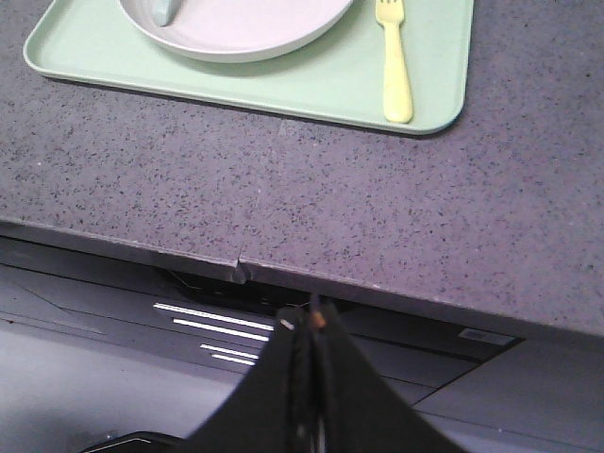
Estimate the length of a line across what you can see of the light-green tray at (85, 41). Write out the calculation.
True span: about 36.3 cm
Edges: (31, 67), (466, 67)
Span in pixels = 466 - 31 = 435 px
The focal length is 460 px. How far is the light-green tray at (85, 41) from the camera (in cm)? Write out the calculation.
Depth = focal length * true span / span in pixels = 460 * 36.3 / 435 = 38.4 cm
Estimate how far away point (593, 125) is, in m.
0.357
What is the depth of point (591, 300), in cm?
29.7
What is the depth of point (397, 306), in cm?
32.5
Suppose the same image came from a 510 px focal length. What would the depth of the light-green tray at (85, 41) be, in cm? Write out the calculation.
Depth = focal length * true span / span in pixels = 510 * 36.3 / 435 = 42.6 cm
